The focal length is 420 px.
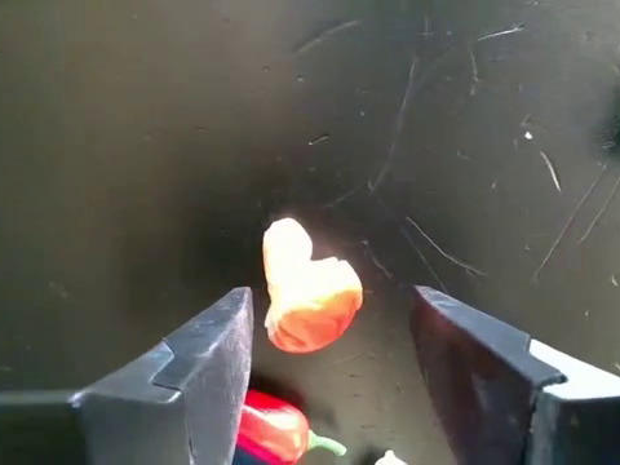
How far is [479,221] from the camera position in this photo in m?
0.128

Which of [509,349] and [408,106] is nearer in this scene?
[509,349]

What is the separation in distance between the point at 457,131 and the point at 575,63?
0.126 feet

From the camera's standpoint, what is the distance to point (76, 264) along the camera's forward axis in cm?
12.3

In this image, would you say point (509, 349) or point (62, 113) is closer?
point (509, 349)

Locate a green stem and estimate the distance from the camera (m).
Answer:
(326,443), 0.135 m

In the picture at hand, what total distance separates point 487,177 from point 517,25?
4.3cm

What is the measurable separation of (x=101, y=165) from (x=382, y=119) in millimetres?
82

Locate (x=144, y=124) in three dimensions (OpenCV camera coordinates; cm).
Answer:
(-4.7, -3.1, 11.9)

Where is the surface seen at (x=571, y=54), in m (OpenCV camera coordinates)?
(0.075, -0.051, 0.123)

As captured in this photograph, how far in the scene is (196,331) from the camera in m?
0.077

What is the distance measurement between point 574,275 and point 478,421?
8.0cm

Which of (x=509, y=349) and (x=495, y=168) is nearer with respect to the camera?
(x=509, y=349)

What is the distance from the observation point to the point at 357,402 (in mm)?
135

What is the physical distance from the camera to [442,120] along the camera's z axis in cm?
12.3

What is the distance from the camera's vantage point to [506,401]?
68 millimetres

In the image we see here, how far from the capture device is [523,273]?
5.18 inches

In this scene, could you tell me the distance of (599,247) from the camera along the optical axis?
13.2 cm
